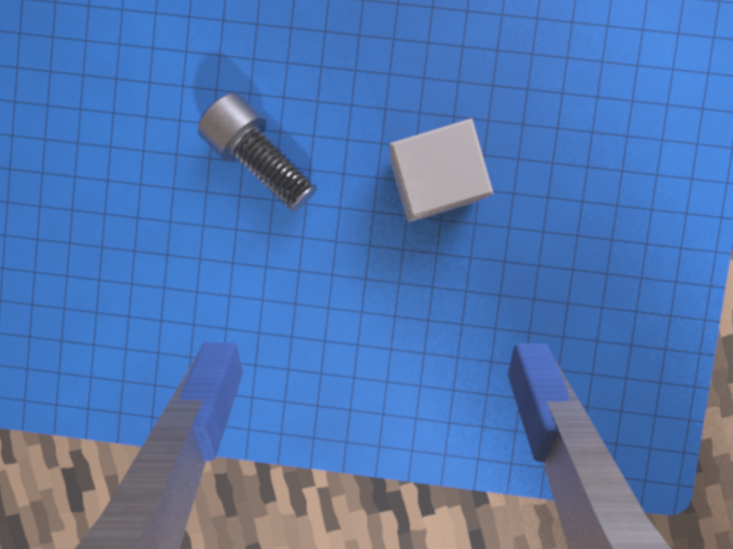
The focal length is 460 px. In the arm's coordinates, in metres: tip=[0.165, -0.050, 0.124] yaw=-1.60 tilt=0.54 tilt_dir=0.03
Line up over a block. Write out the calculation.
Block: at (439, 170)
Spot straight below the gripper: (384, 293)
Gap right in the image ≈ 0.025 m
Gap up in the image ≈ 0.062 m
Image right, in the arm's axes = (cos(yaw), sin(yaw)) = (cos(-1.60), sin(-1.60)) = (-0.029, -1.000)
Image up, in the arm's axes = (-sin(yaw), cos(yaw)) = (1.000, -0.029)
Move = gap right * image right + gap up * image up = 0.025 * (-0.029, -1.000) + 0.062 * (1.000, -0.029) = (0.061, -0.027) m
Goal = tip + move = (0.165, -0.050) + (0.061, -0.027) = (0.226, -0.077) m
Distance to move = sqrt(0.061^2 + (-0.027)^2) = 0.067 m
Lined up before moving (within 0.02 m)? 0.067 >= 0.02, so no
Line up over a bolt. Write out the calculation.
Bolt: at (245, 142)
Spot straight below the gripper: (384, 293)
Gap right in the image ≈ -0.071 m
Gap up in the image ≈ 0.079 m
Image right, in the arm's axes = (cos(yaw), sin(yaw)) = (cos(-1.60), sin(-1.60)) = (-0.029, -1.000)
Image up, in the arm's axes = (-sin(yaw), cos(yaw)) = (1.000, -0.029)
Move = gap right * image right + gap up * image up = -0.071 * (-0.029, -1.000) + 0.079 * (1.000, -0.029) = (0.081, 0.069) m
Goal = tip + move = (0.165, -0.050) + (0.081, 0.069) = (0.246, 0.019) m
Distance to move = sqrt(0.081^2 + 0.069^2) = 0.106 m
Lined up before moving (within 0.02 m)? 0.106 >= 0.02, so no
